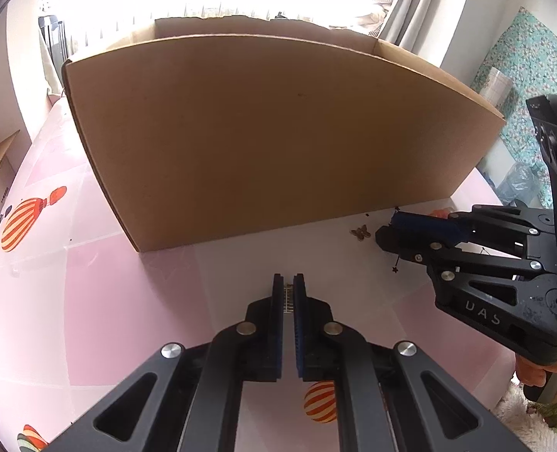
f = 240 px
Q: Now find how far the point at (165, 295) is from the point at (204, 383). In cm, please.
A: It's about 8.4 centimeters.
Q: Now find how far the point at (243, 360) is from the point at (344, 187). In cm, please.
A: It's about 11.4 centimeters.
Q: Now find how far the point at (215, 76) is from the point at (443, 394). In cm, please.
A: It's about 12.4 centimeters.
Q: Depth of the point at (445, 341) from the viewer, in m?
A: It's about 0.125 meters away.
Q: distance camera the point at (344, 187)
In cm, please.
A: The camera is 14.3 centimeters from the point at (344, 187).
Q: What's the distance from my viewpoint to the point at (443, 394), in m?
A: It's 0.044 meters away.
